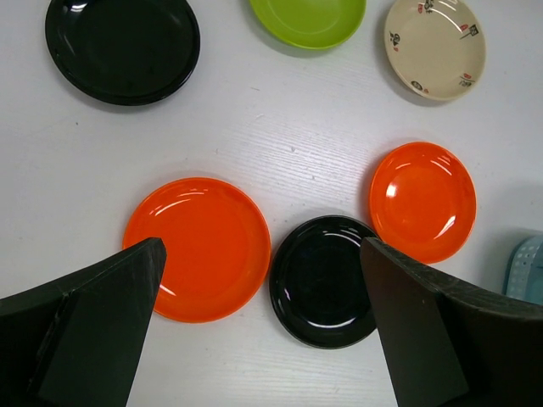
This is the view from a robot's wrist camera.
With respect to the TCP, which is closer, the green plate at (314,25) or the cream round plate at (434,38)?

The green plate.

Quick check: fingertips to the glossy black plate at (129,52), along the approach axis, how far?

26.9 cm.

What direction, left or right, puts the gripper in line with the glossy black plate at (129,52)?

Left.

